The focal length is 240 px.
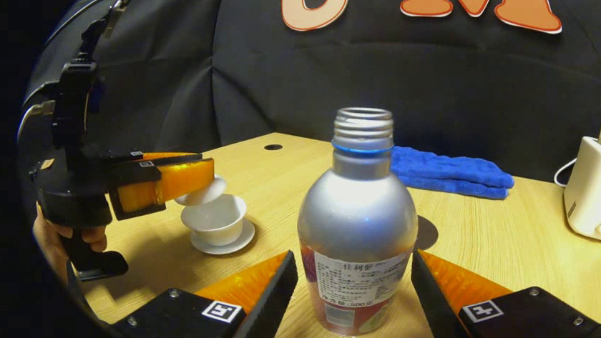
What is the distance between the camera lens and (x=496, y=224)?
231 mm

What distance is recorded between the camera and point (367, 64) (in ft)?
1.478

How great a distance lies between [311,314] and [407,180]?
0.314 meters

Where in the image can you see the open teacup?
(217, 219)

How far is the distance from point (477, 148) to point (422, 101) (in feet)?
0.540

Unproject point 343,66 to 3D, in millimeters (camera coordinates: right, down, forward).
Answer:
(90, -274, 487)

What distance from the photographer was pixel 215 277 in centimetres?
21.9

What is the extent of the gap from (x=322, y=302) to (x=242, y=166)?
446 mm

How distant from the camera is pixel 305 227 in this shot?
10.1 cm

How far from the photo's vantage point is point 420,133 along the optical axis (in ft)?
1.452

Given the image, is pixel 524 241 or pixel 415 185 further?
pixel 415 185

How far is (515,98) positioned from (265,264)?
474 millimetres

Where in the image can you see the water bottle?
[357, 236]

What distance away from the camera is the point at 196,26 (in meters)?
0.695

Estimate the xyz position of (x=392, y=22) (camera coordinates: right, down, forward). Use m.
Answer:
(0.170, -0.344, 0.354)

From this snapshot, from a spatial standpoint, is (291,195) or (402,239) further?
(291,195)

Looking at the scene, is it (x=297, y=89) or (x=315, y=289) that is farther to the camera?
(x=297, y=89)

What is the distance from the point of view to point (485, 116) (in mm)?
323

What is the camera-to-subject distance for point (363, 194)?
3.54 inches
